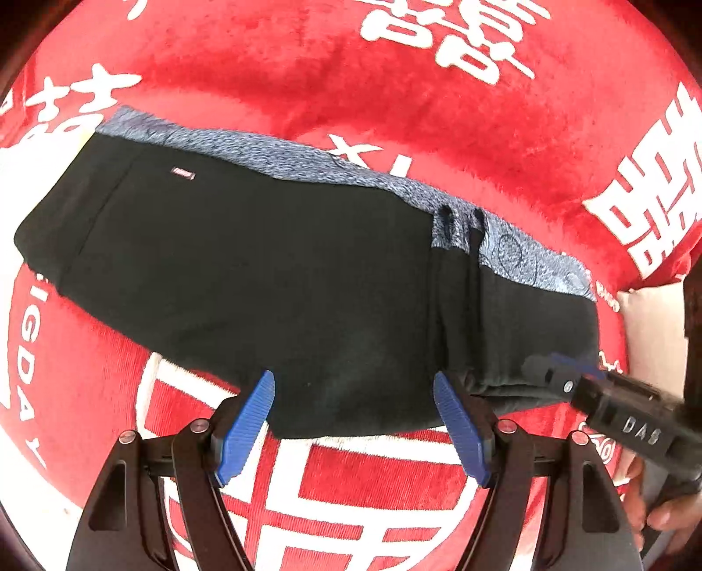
- Depth difference? point (531,250) vs. point (127,388). I need it in millimetres. Number only.
= 66
- So how much further back is point (235,105) than point (398,482), then? I need it in millimetres. Number only.
= 84
- camera to point (322,437) distance pls
I need it in millimetres. Number only.
= 152
- Need depth of point (490,456) from the camera. I need it in millimetres. Number only.
= 62
- how far away is point (535,256) from the camera in this shot
I need it in millimetres. Number only.
= 203
- Estimate the real-world distance between point (235,105) and point (531,250). I need it in millimetres. Number only.
= 352
